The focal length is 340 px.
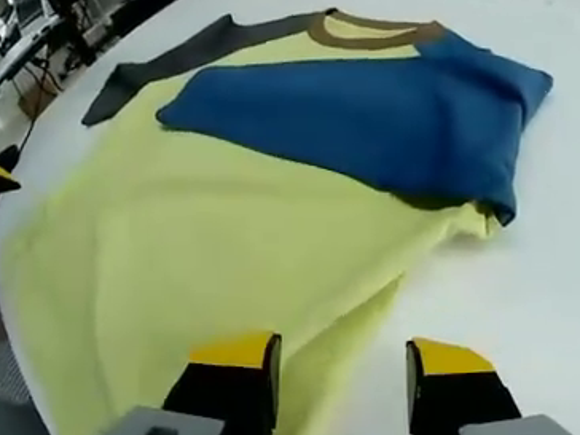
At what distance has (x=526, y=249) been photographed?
0.130 meters

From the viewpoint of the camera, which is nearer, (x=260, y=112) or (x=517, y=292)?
(x=517, y=292)

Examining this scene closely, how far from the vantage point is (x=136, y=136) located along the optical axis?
0.281 m

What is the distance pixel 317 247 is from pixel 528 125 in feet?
0.501

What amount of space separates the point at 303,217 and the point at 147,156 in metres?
0.154

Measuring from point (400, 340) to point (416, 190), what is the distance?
0.246 feet

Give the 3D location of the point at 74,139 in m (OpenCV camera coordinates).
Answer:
(-0.270, -0.087, 0.345)

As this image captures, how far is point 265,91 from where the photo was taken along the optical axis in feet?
0.809

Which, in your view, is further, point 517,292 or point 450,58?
point 450,58

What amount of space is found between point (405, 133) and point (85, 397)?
251 mm

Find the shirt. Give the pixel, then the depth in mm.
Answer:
(158, 249), 197 mm

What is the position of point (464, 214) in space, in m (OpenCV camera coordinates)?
(0.079, 0.000, 0.138)

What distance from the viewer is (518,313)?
0.383 feet

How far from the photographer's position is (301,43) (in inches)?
11.41

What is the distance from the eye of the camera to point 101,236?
221mm

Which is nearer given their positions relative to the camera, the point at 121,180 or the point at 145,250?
the point at 145,250

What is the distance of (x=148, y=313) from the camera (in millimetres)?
173

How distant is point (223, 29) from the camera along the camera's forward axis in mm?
356
